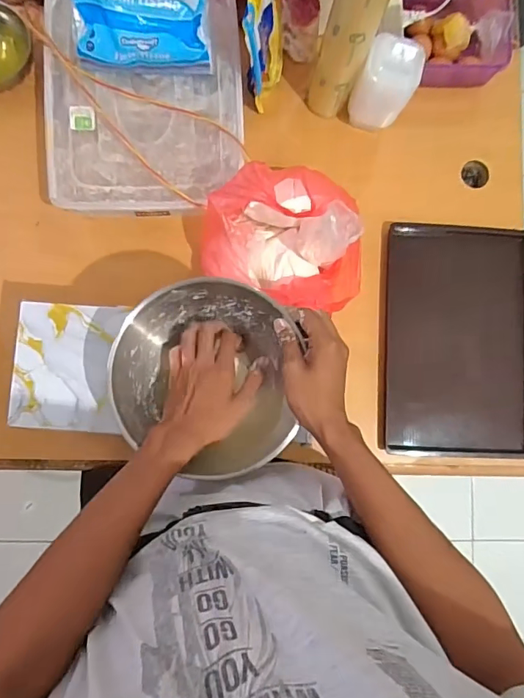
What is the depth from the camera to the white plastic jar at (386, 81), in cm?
70.8
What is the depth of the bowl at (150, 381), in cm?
56.3
